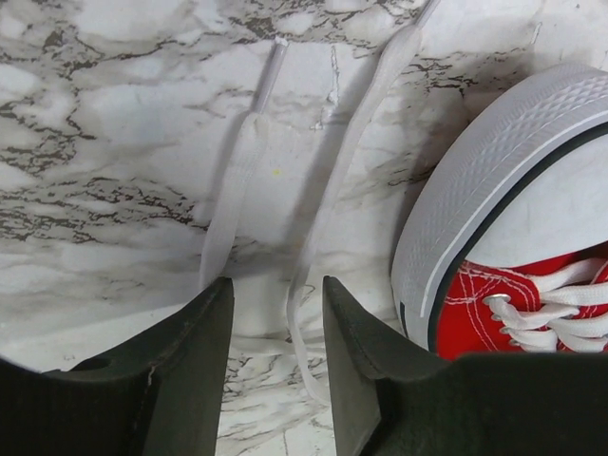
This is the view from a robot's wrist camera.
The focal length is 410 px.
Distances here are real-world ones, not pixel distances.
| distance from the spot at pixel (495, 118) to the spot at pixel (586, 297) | 7.9 centimetres |
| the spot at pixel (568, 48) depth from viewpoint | 14.8 centimetres |
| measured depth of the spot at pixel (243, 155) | 12.7 centimetres |
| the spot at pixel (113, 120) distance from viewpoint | 10.8 centimetres |
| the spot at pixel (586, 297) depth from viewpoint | 15.0 centimetres |
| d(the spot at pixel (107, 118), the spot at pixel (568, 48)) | 15.6 centimetres |
